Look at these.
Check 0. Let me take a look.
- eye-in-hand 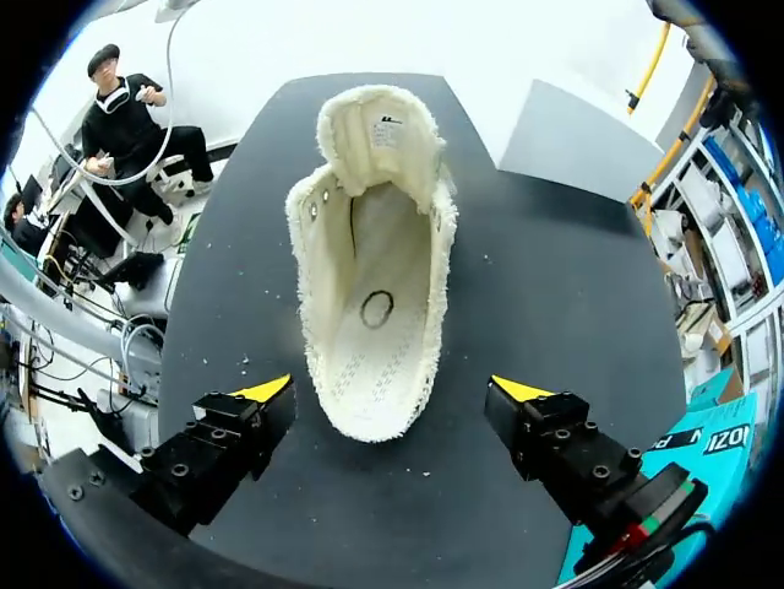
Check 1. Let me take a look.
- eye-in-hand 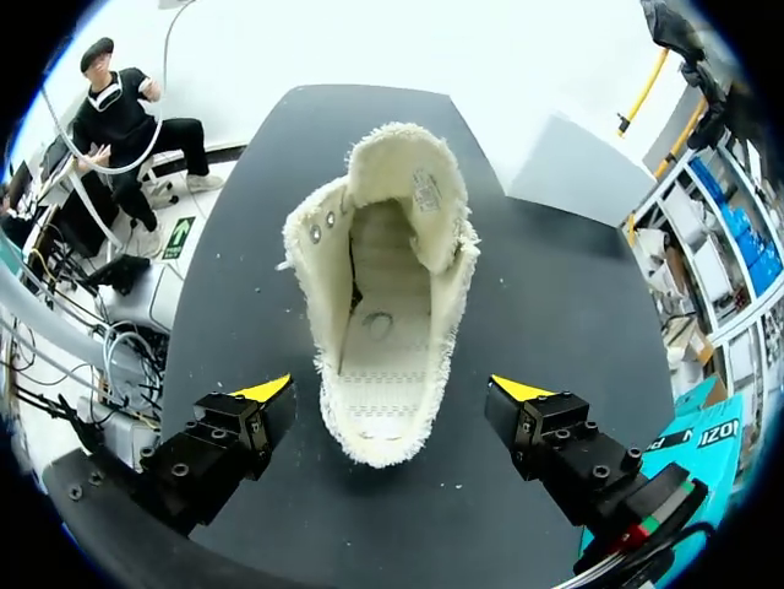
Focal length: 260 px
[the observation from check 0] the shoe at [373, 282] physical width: 81 mm
